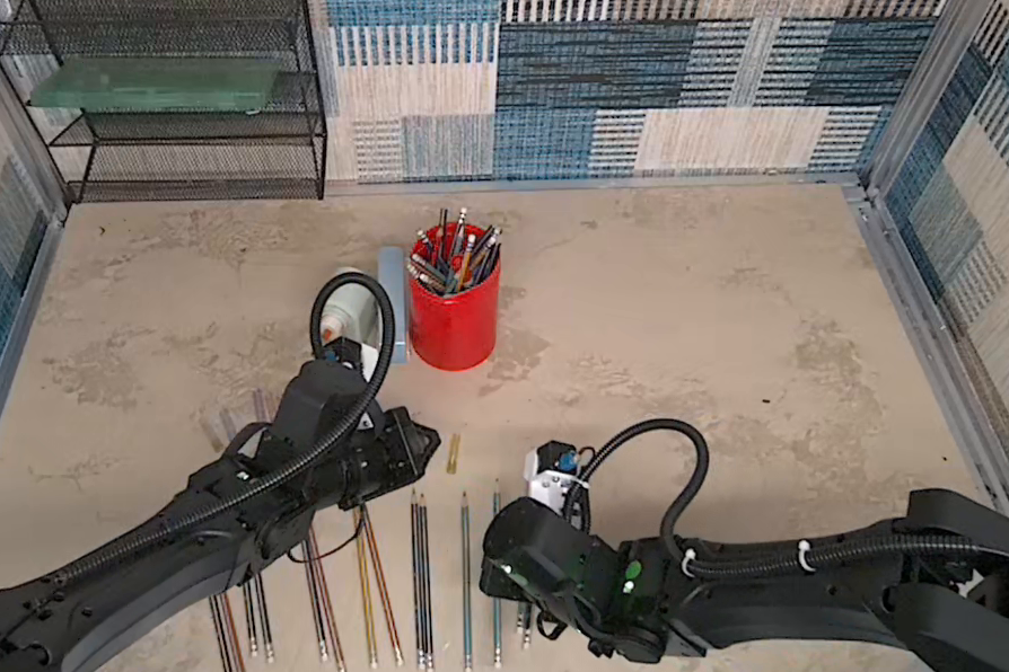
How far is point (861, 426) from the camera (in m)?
0.992
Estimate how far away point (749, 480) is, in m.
0.949
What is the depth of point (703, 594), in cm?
58.6
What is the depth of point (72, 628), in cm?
46.7
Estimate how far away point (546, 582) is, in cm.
67.3
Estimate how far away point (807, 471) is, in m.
0.956
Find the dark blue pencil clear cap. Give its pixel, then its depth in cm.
(412, 498), 93.4 cm
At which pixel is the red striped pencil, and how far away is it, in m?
(237, 657), 0.831 m
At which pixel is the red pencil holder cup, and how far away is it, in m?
(454, 266), 0.960 m
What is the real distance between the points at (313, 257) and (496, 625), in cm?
53.6
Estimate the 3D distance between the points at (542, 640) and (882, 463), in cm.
43.7
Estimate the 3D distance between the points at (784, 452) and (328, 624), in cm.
53.5
